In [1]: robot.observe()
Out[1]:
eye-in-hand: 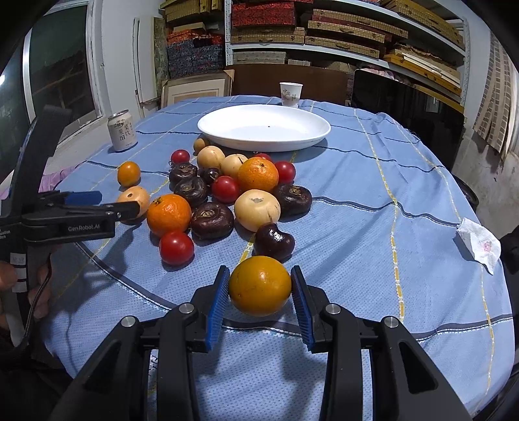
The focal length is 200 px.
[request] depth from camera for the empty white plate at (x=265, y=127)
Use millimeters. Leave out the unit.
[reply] 388
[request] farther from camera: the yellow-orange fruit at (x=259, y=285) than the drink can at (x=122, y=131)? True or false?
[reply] false
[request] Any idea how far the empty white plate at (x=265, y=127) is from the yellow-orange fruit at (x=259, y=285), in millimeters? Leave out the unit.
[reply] 368
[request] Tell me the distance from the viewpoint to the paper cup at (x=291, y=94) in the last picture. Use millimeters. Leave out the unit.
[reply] 521
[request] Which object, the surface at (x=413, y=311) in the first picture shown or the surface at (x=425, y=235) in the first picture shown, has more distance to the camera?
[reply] surface at (x=425, y=235) in the first picture shown
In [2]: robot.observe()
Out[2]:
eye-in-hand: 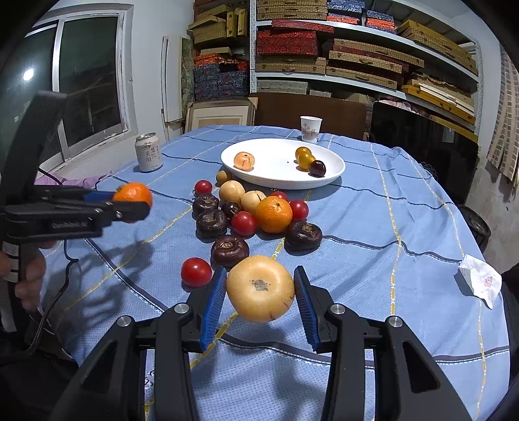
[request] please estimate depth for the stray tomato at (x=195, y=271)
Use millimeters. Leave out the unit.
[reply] 175
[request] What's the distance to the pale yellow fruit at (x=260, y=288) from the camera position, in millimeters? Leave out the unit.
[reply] 108
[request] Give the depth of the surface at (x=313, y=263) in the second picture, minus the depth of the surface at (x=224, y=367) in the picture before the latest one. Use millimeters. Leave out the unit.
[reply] 115
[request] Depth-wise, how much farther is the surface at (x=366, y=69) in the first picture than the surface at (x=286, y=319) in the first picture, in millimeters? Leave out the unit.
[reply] 825
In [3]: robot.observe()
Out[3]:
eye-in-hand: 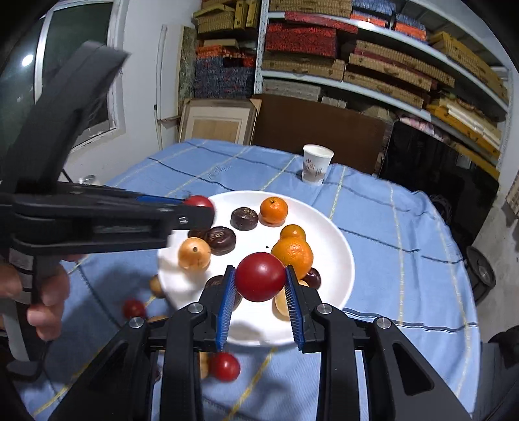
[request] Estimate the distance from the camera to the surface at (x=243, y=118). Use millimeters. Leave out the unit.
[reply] 1218
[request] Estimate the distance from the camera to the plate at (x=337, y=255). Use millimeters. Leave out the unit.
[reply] 261
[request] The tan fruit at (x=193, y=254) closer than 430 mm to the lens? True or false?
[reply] true
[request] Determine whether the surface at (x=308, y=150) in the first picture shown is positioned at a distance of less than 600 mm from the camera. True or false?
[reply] true
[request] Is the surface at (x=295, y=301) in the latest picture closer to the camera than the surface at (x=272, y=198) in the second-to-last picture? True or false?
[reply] true
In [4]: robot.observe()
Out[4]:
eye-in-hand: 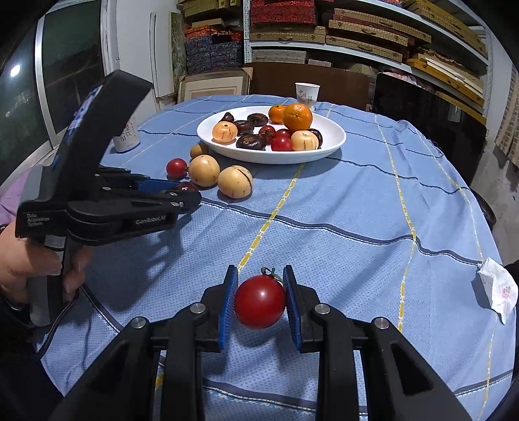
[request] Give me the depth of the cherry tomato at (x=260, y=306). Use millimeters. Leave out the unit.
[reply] 98
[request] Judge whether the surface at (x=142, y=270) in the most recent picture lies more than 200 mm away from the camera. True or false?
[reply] false
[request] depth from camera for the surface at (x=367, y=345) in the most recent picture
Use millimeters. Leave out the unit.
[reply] 62
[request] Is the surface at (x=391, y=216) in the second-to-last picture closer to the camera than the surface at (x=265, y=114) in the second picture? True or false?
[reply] true
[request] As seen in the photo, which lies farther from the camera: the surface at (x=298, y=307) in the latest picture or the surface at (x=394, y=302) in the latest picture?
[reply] surface at (x=394, y=302) in the latest picture
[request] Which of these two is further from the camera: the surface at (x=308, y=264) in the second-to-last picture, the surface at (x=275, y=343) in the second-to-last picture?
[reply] surface at (x=308, y=264) in the second-to-last picture
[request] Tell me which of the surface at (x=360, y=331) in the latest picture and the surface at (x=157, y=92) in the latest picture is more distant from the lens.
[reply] surface at (x=157, y=92) in the latest picture
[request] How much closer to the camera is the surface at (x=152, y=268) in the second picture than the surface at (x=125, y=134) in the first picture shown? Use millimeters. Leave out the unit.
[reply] 140
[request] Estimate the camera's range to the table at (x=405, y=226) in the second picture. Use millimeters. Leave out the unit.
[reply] 256
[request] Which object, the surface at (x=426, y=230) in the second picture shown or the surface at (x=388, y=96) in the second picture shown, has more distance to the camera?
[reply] surface at (x=388, y=96) in the second picture shown
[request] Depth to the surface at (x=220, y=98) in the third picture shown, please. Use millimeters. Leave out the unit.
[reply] 1273
